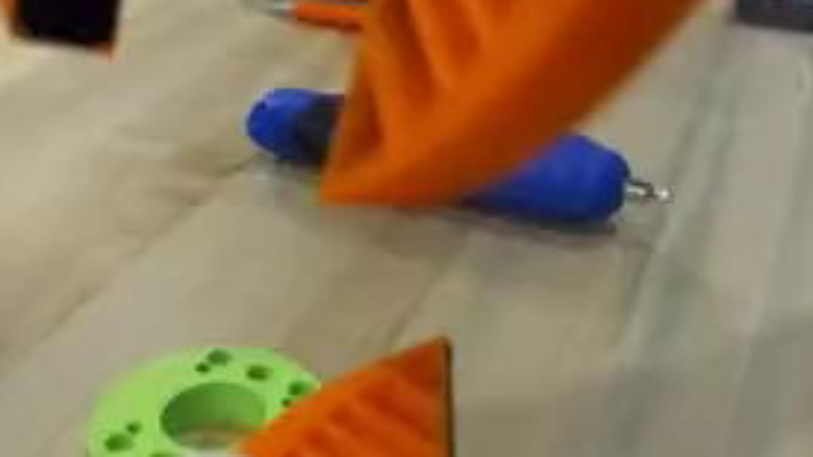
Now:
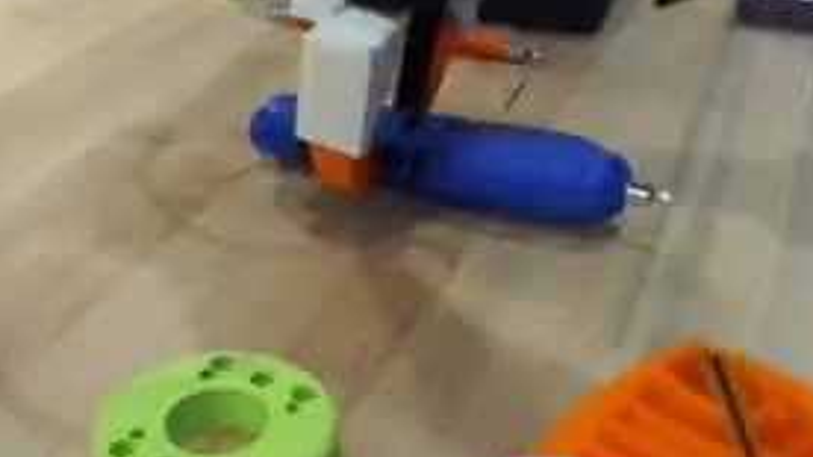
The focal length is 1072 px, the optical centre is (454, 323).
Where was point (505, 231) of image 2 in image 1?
[502, 227]
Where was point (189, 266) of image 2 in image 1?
[187, 261]
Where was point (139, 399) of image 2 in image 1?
[136, 393]
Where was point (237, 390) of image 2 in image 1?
[233, 385]
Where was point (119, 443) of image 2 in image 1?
[115, 437]
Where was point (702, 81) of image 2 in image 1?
[701, 79]
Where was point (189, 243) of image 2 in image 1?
[187, 237]
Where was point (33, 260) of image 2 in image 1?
[30, 253]
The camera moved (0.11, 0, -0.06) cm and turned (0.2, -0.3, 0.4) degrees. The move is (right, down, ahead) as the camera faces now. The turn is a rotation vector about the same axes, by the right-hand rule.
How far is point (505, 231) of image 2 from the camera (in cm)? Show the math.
Match in image 1: (502, 227)
Lens distortion: small
Corrected for the turn = (502, 227) rotated by (-0.2, 0.3, -0.4) degrees = (507, 230)
Parallax in x = 507 - 505 = 2 px, too small to triangulate
Estimated depth ≈ 55.2 cm
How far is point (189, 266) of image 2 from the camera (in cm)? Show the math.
Match in image 1: (187, 261)
Lens distortion: small
Corrected for the turn = (187, 261) rotated by (-0.2, 0.3, -0.4) degrees = (193, 267)
Parallax in x = 193 - 189 = 4 px, too small to triangulate
Estimated depth ≈ 51.1 cm
